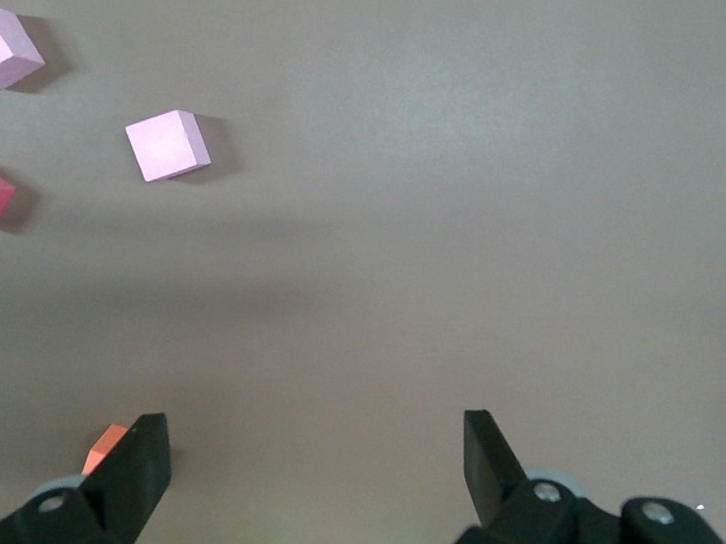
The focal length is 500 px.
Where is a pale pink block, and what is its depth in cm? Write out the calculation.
Pixel: (169, 145)
Endpoints: (136, 156), (200, 134)
Apparent size = √((200 - 136)² + (156 - 134)²) = 68 px
True size ≈ 7.2 cm
Depth = focal length · true size / apparent size = 500 · 7.2 / 68 = 52.9 cm
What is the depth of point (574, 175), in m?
0.596
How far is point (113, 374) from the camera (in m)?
0.638
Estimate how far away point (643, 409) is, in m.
0.646
